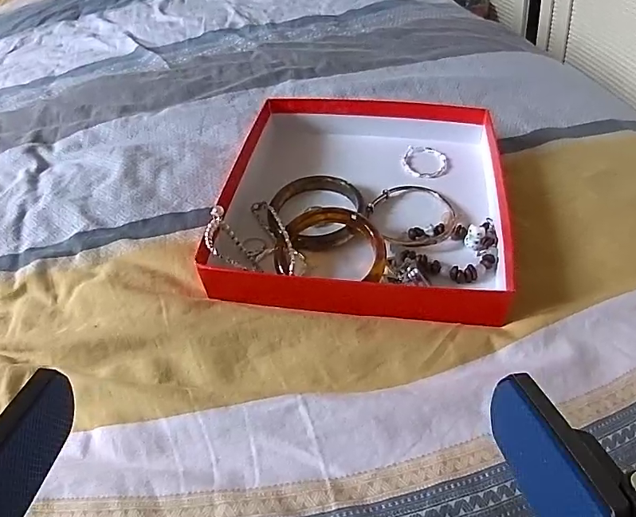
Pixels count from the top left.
Query: Please compare the striped bedspread located at (81, 136) and the point at (492, 162) and say which is nearer to the camera.
(1) the striped bedspread located at (81, 136) (2) the point at (492, 162)
Result: 2
Query: Estimate, in the real 3D scene, the distance from the red box located at (356, 300) to the striped bedspread located at (81, 136).
(1) 14.7 inches (2) 32.2 inches (3) 6.7 inches
Result: 1
Query: Depth-wise, which is further back, the point at (362, 513) or the red box located at (356, 300)?
(1) the point at (362, 513) (2) the red box located at (356, 300)
Result: 2
Query: What's the z-distance of the point at (251, 171) from the camera?
(1) 7.4 inches (2) 15.7 inches (3) 71.3 inches (4) 33.5 inches
Result: 2
